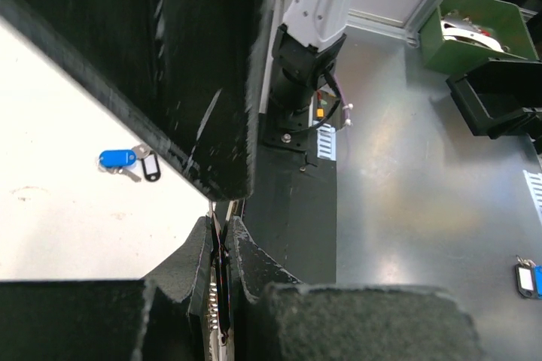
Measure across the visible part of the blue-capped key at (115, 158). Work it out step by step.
Real size ~ 4.7 cm
Endpoints: (98, 160), (135, 157)
Apparent size = sqrt((135 - 98)**2 + (160 - 157)**2) = 37 px
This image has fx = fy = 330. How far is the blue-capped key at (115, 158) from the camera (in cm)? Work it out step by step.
Depth = focal length * real size / apparent size = 330 * 4.7 / 37 = 41.9 cm
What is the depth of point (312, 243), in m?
0.43
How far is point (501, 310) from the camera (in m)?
0.42
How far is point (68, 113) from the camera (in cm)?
46.3
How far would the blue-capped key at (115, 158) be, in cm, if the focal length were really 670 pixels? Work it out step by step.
Depth = focal length * real size / apparent size = 670 * 4.7 / 37 = 85.1 cm
